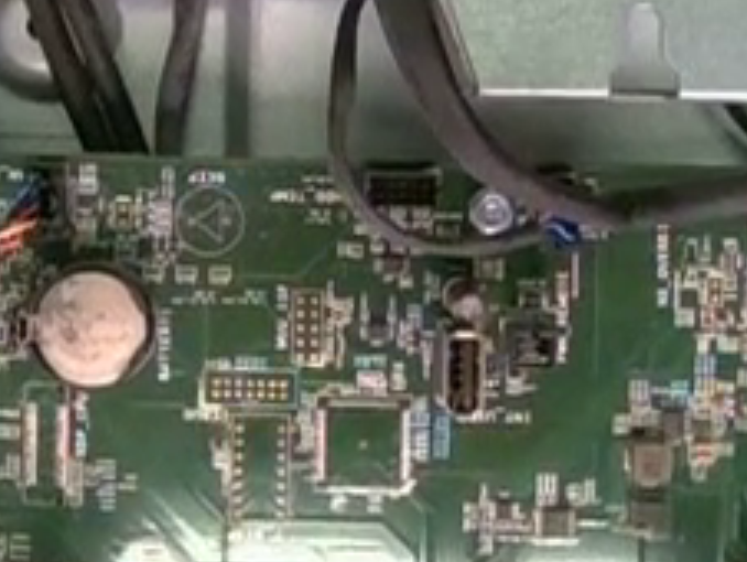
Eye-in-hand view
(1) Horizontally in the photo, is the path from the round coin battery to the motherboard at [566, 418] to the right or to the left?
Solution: right
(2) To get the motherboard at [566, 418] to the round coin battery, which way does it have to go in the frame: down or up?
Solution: up
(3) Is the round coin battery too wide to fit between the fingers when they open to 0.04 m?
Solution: No
